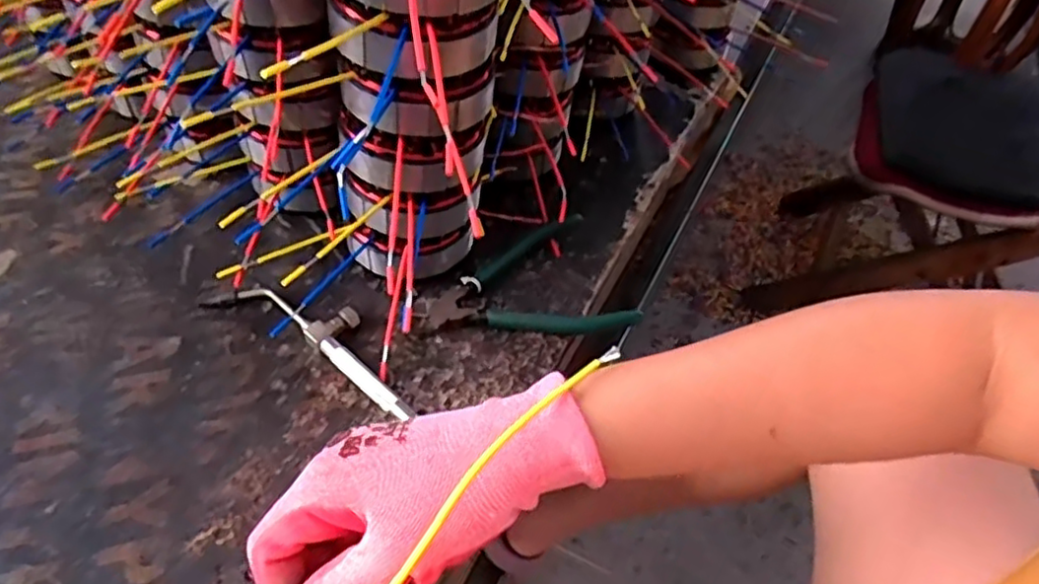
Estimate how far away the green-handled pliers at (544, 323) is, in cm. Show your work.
Opposite edges: (421, 320), (583, 219)
Physical span parallel to the image plane ≈ 13.1 cm
Span in the image = √((583 - 421)² + (320 - 219)²) = 191 px
Focal length ≈ 680 px
Distance = focal length · physical span / span in the image = 680 · 13.1 / 191 = 46.6 cm
